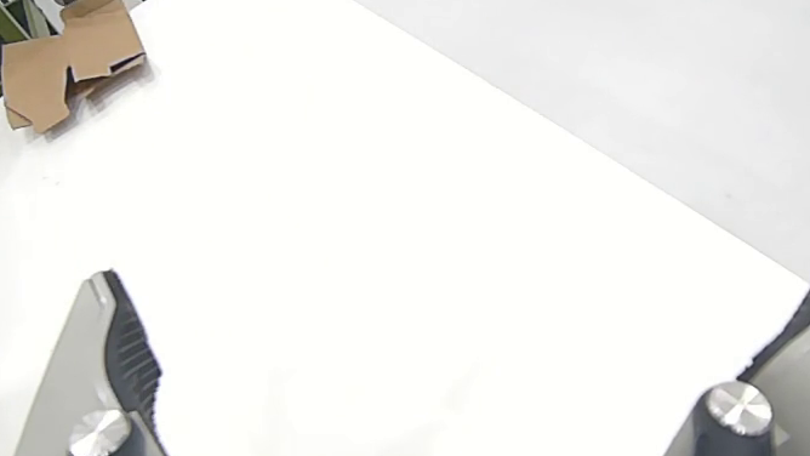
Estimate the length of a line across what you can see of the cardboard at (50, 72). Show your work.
True size ≈ 15.3 cm
Edges: (5, 100), (131, 23)
Size in pixels = √((131 - 5)² + (100 - 23)²) = 148 px
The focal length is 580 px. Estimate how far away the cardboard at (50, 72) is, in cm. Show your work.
Distance from the camera = focal length × true size / size in pixels = 580 × 15.3 / 148 = 60.0 cm
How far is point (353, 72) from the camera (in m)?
0.53
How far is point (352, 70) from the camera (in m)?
0.53
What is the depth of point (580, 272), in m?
0.37
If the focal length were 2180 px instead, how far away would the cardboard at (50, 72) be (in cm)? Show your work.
Distance from the camera = focal length × true size / size in pixels = 2180 × 15.3 / 148 = 225.4 cm
